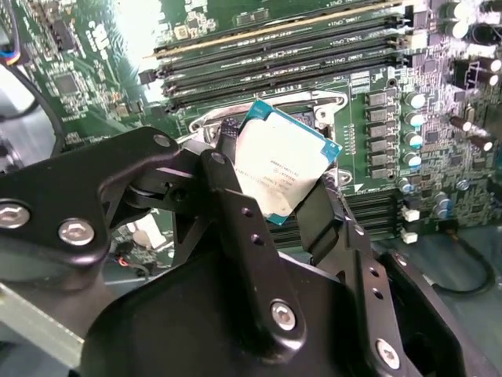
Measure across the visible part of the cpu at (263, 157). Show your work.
Actual size ≈ 4.3 cm
Edges: (236, 141), (312, 187)
Size in pixels = √((312 - 236)² + (187 - 141)²) = 89 px
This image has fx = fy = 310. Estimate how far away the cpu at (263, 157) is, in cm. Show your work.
Distance = focal length × actual size / size in pixels = 310 × 4.3 / 89 = 15.0 cm
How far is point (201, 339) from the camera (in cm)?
5.8
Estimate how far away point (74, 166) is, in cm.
7.6
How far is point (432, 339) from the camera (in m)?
0.087
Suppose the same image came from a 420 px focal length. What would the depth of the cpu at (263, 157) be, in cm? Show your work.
Distance = focal length × actual size / size in pixels = 420 × 4.3 / 89 = 20.3 cm
